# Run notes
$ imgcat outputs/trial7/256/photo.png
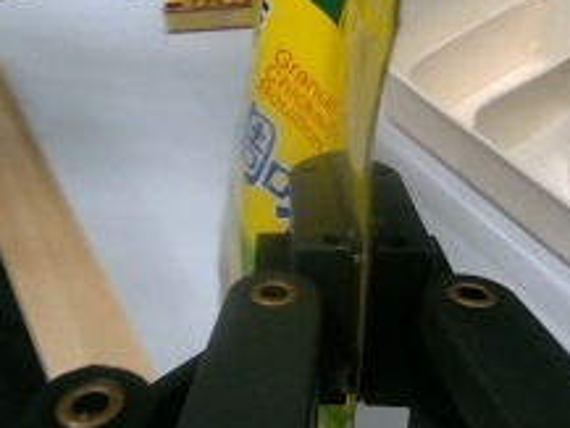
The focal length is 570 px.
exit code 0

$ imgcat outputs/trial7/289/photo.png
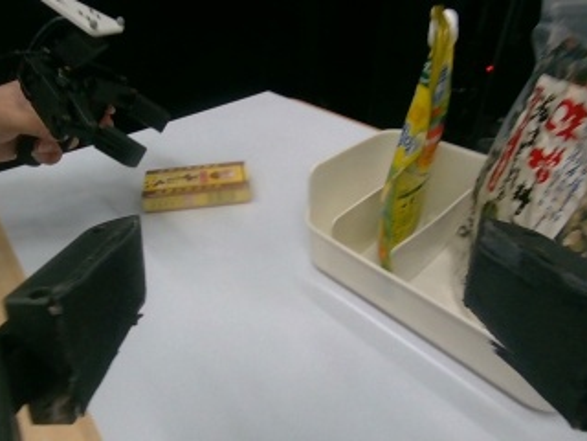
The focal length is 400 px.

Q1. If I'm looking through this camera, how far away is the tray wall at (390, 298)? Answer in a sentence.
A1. The z-distance from the camera to the tray wall at (390, 298) is 12.0 inches.

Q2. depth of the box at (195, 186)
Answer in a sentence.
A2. The scene depth at the box at (195, 186) is 17.3 inches.

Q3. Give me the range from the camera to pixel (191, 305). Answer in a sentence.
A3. In camera coordinates, pixel (191, 305) has a depth of 13.0 inches.

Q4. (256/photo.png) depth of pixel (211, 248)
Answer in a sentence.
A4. The camera's distance to pixel (211, 248) comes out to 13.4 inches.

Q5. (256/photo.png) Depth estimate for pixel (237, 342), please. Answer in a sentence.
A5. Pixel (237, 342) sits 2.5 inches from the camera.

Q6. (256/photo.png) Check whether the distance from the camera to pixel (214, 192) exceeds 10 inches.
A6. yes

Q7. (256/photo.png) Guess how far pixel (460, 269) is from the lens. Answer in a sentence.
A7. Relative to the camera, pixel (460, 269) sits at a depth of 12.7 inches.

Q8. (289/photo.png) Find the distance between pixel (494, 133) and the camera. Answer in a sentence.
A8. The distance between the lens and pixel (494, 133) is 79.9 inches.

